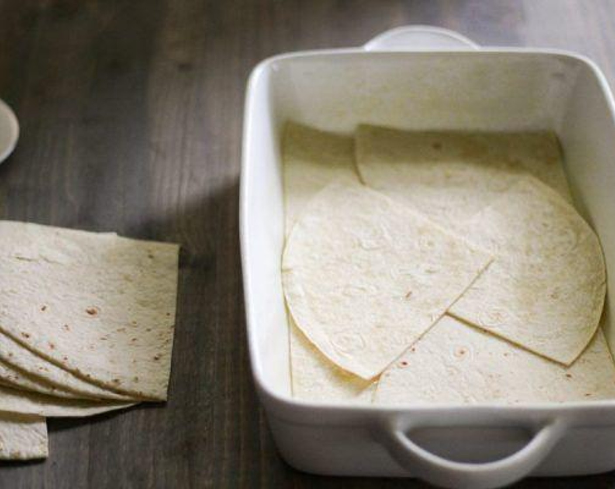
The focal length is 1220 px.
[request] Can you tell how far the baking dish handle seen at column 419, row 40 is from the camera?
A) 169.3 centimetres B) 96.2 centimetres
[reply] B)
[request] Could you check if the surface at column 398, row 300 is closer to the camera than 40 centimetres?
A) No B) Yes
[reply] A)
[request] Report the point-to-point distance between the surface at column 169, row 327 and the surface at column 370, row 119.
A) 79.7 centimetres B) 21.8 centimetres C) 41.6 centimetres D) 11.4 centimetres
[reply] B)
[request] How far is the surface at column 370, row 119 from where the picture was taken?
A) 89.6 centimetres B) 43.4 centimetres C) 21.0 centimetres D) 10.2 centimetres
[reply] A)
